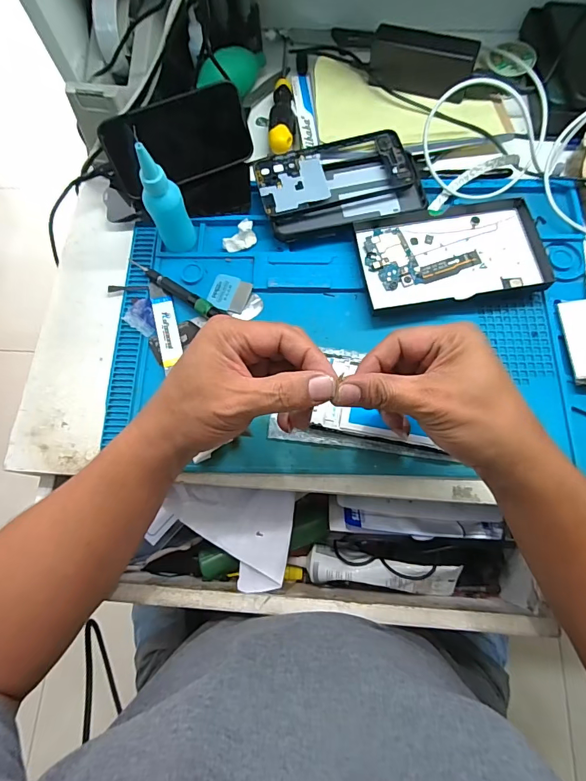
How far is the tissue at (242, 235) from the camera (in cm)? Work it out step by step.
Opposite edges: (222, 239), (257, 239)
True span ≈ 3.7 cm
Span in pixels = 257 − 222 = 35 px
Focal length ≈ 410 px
Distance from the camera = focal length × true span / span in pixels = 410 × 3.7 / 35 = 43.3 cm
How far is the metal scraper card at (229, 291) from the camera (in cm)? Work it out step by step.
Opposite edges: (211, 286), (247, 302)
True span ≈ 4.1 cm
Span in pixels = √((247 − 211)² + (302 − 286)²) = 39 px
Distance from the camera = focal length × true span / span in pixels = 410 × 4.1 / 39 = 43.1 cm
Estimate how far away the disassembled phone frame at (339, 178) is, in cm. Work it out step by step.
Opposite edges: (262, 204), (416, 167)
True span ≈ 17.0 cm
Span in pixels = √((416 − 262)² + (204 − 167)²) = 158 px
Distance from the camera = focal length × true span / span in pixels = 410 × 17.0 / 158 = 44.1 cm
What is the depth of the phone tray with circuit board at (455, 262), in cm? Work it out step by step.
Opposite edges: (362, 269), (541, 240)
True span ≈ 18.5 cm
Span in pixels = √((541 − 362)² + (269 − 240)²) = 181 px
Distance from the camera = focal length × true span / span in pixels = 410 × 18.5 / 181 = 41.9 cm
